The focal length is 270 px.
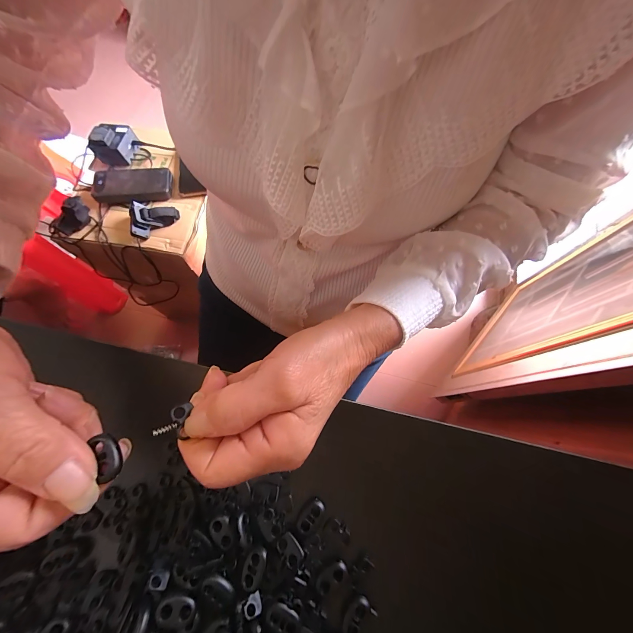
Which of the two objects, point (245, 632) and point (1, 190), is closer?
point (245, 632)

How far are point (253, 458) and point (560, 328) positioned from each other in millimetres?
572

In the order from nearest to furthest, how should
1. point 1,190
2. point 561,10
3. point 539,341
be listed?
point 561,10, point 1,190, point 539,341

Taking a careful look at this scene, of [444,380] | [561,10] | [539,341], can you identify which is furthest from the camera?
[444,380]

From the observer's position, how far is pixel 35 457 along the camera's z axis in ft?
0.353

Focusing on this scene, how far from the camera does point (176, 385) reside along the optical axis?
0.864 ft

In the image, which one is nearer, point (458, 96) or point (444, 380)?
point (458, 96)

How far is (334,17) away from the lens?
0.454ft

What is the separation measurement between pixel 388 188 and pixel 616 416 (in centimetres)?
50.6

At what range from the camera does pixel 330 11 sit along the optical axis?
138mm

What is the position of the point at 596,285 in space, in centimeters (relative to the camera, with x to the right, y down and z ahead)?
(51.7, -5.8, 50.4)

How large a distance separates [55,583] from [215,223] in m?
0.324

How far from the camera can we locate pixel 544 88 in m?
0.144

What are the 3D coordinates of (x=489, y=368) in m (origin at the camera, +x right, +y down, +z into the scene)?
(0.390, 0.118, 0.616)

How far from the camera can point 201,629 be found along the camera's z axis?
15.7 cm

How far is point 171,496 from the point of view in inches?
7.30

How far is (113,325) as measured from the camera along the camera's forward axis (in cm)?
101.9

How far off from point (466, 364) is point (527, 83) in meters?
0.720

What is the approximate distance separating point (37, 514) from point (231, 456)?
0.258 ft

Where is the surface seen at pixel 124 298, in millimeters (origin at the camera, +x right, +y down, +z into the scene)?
(-736, -67, 1048)

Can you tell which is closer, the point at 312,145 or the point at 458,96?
the point at 458,96

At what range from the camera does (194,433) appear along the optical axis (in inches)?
5.47

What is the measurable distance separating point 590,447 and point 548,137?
42.6 cm
